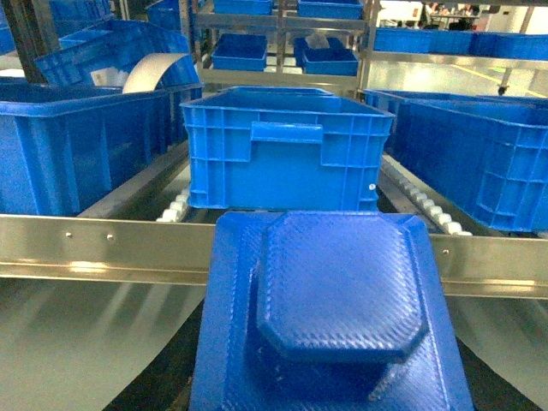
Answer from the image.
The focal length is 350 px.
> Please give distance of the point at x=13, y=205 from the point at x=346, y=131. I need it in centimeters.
47cm.
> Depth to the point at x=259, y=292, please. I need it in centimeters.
6cm.
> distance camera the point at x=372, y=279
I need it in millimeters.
65mm.
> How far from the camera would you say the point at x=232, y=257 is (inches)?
3in.
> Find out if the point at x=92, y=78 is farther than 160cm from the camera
No.
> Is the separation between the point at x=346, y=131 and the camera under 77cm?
Yes.
